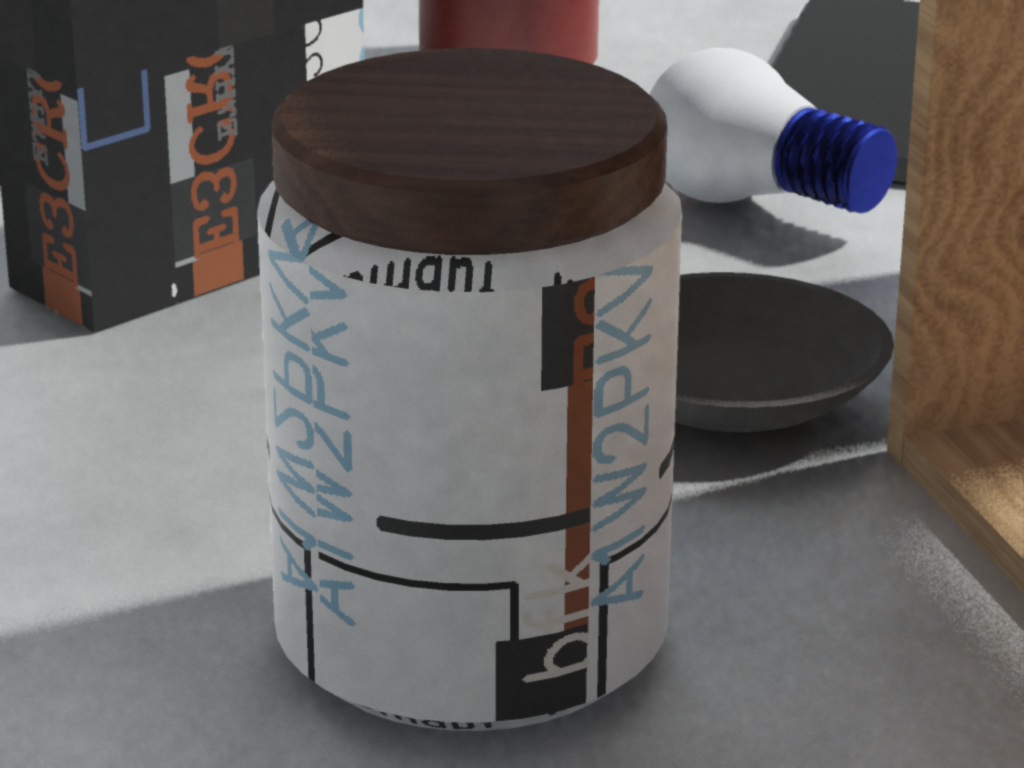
Work out how far the bulb at 765,137 is from the camera's viewpoint.
[A] 526 millimetres
[B] 760 millimetres
[C] 364 millimetres
[D] 1098 millimetres
[B]
What's the z-distance of the bowl at 770,351 from the camera?
[A] 1123 millimetres
[B] 1823 millimetres
[C] 691 millimetres
[D] 426 millimetres
[C]
how far away is the jar at 470,383 from the camera in this shot
[A] 147 millimetres
[B] 271 millimetres
[C] 500 millimetres
[C]
From this vantage point, how far off is the surface at 157,163?
[A] 345 millimetres
[B] 705 millimetres
[C] 83 millimetres
[D] 169 millimetres
[B]
Distance, the surface at 157,163 to the jar at 470,383?
[A] 344 millimetres
[B] 230 millimetres
[B]
For the surface at 680,425 and the surface at 63,660, whose distance to the camera is larger?
[A] the surface at 680,425
[B] the surface at 63,660
[A]
From the camera, how far is the surface at 817,113?
[A] 763 millimetres
[B] 1513 millimetres
[C] 385 millimetres
[A]
Let me know the depth of the surface at 132,525.
[A] 81 millimetres
[B] 159 millimetres
[C] 616 millimetres
[D] 313 millimetres
[C]
